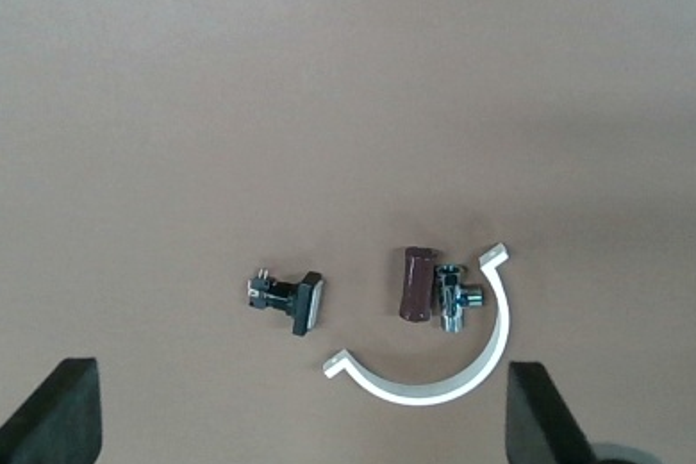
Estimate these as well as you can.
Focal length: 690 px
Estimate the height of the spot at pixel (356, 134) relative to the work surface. ~0 mm
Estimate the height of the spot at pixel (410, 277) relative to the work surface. ~21 mm
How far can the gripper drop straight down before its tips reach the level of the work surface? ~452 mm
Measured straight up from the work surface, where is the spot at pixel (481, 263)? ~17 mm
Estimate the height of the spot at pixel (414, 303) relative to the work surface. ~24 mm
